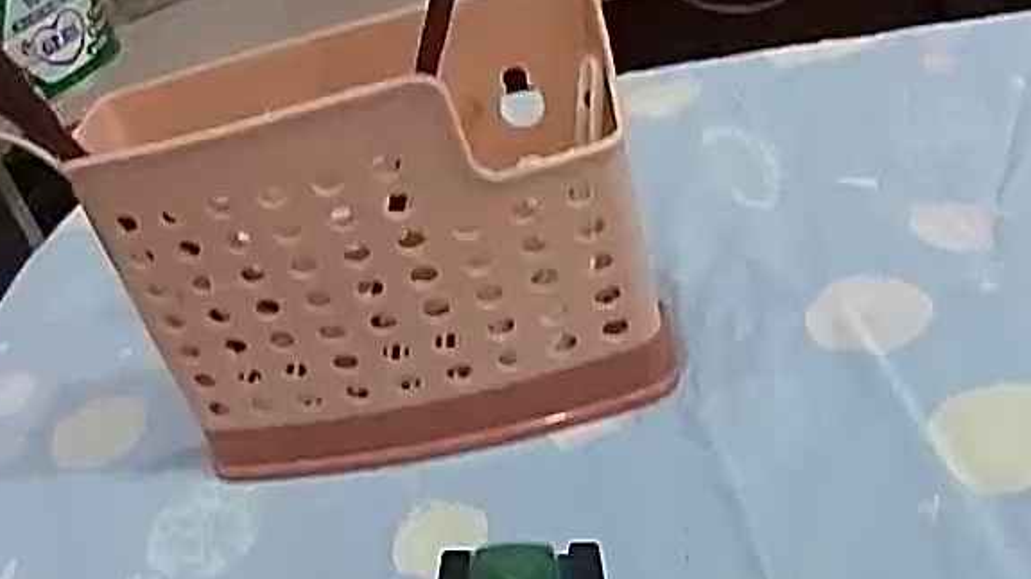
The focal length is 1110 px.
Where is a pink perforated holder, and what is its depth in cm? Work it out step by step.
Position in the image: (372, 260)
Opposite edges: (134, 300), (629, 182)
Apparent size = √((629 - 134)² + (300 - 182)²) = 509 px
Actual size ≈ 17.7 cm
Distance from the camera = focal length × actual size / apparent size = 1110 × 17.7 / 509 = 38.6 cm
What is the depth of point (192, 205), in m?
0.350
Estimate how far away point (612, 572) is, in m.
0.340
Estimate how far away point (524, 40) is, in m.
0.382
